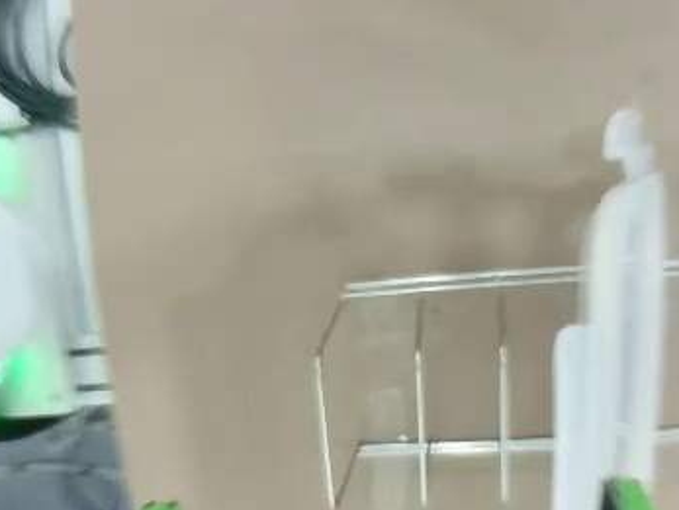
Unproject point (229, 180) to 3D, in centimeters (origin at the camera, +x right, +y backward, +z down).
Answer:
(-5.5, -35.8, -3.8)

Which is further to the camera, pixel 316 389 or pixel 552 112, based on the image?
pixel 316 389

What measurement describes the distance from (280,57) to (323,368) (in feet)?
0.523

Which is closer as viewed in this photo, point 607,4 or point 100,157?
point 607,4

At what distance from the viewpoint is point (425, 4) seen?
33.0cm

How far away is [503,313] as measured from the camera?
34.7 cm

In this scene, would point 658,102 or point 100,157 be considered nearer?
point 658,102

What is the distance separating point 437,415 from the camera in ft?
1.182

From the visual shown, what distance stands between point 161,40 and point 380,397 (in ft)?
0.717

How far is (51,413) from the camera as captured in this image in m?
0.557

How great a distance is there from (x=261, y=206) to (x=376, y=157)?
0.063m

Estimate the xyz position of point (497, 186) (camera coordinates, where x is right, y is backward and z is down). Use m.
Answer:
(0.076, -0.339, -0.034)

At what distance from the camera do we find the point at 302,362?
36.6cm

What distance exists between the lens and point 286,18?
341mm

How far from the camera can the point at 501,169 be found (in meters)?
0.337

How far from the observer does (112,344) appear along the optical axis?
382 millimetres

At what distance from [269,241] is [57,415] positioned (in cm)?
31.4

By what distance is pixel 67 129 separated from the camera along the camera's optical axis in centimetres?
50.6

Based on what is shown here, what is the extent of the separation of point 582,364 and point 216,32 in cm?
25.3

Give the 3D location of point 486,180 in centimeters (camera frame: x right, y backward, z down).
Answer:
(7.0, -33.9, -3.7)

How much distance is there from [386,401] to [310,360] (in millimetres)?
45
